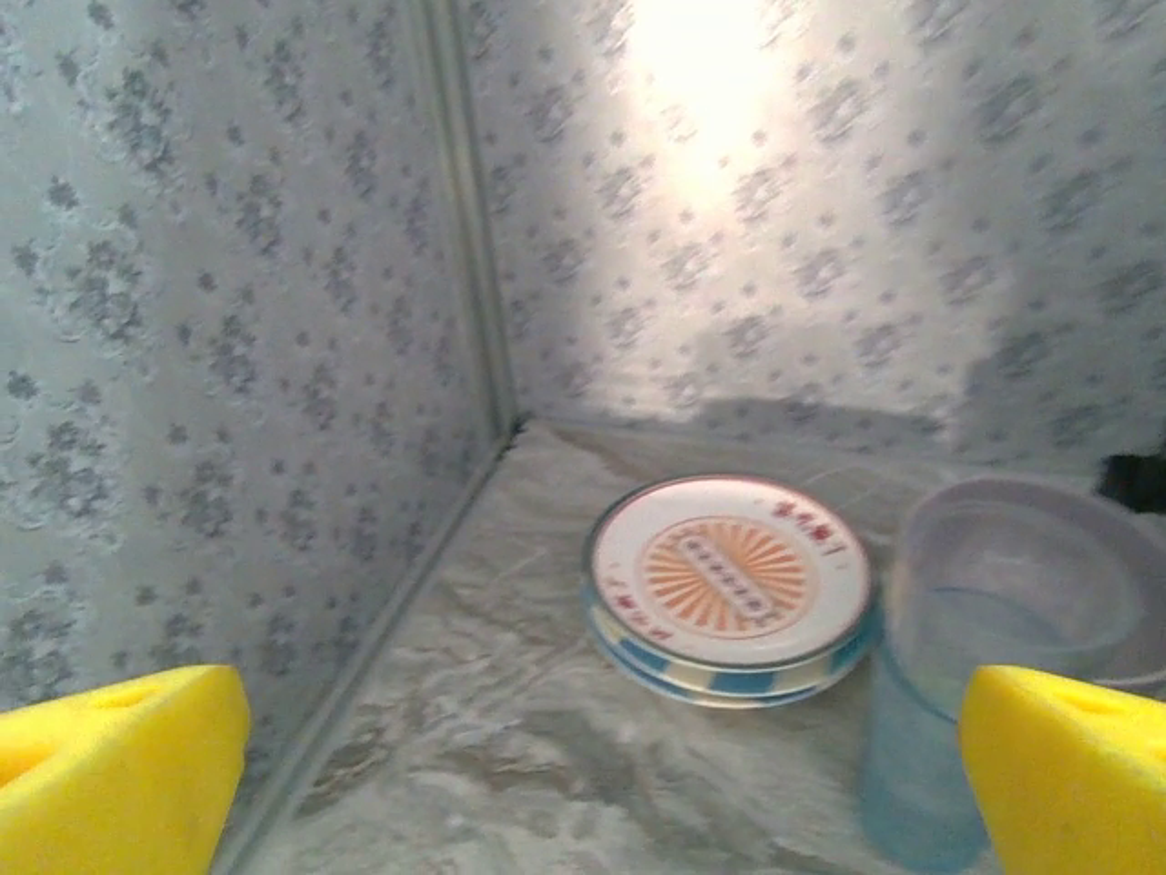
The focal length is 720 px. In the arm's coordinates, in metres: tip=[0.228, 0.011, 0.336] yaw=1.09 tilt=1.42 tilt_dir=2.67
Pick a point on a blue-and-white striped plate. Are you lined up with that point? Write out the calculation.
Blue-and-white striped plate: pixel (811, 673)
Where the gripper would land if it went straight down: below the picture
Error right in the picture ≈ 0.111 m
Error up in the picture ≈ 0.224 m
Picture right, in the arm's axes = (cos(yaw), sin(yaw)) = (cos(1.09), sin(1.09)) = (0.462, 0.887)
Picture up, in the arm's axes = (-sin(yaw), cos(yaw)) = (-0.887, 0.462)
Move = error right · picture right + error up · picture up = 0.111 · (0.462, 0.887) + 0.224 · (-0.887, 0.462) = (-0.147, 0.202) m
Target = tip + move = (0.228, 0.011) + (-0.147, 0.202) = (0.081, 0.213) m
Distance to move = √((-0.147)² + 0.202²) = 0.250 m
Lined up (within 0.02 m)? 0.250 ≥ 0.02, so no
